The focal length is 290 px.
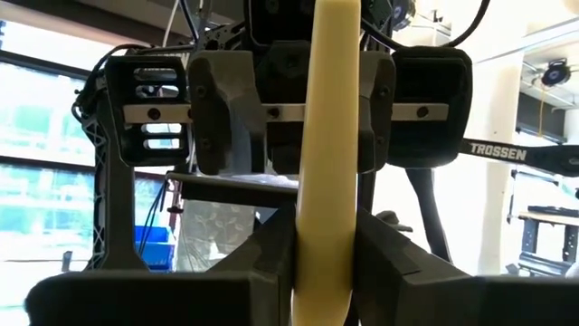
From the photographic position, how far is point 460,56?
0.154 m

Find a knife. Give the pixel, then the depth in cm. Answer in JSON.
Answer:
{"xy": [326, 136], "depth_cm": 8.4}

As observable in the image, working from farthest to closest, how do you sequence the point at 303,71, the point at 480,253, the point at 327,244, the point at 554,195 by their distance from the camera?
the point at 554,195
the point at 480,253
the point at 303,71
the point at 327,244

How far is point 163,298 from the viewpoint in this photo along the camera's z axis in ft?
0.114

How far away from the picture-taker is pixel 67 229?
2.467m

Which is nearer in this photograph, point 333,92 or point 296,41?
point 333,92

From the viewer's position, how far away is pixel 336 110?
3.35 inches

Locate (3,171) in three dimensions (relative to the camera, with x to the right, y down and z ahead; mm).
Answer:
(-2339, 45, 2349)

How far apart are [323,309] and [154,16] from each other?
337.8cm

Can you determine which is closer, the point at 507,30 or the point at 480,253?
the point at 507,30

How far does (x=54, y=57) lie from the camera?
2.608 metres

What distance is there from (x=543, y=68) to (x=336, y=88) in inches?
127.22

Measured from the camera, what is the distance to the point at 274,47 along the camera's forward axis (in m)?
0.157

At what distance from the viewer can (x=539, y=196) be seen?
2834 millimetres

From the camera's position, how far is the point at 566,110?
8.984ft

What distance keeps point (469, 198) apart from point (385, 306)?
2763 mm

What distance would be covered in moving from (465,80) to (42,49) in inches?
138.13

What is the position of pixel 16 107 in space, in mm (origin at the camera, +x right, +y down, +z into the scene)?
(-2292, -489, 2414)
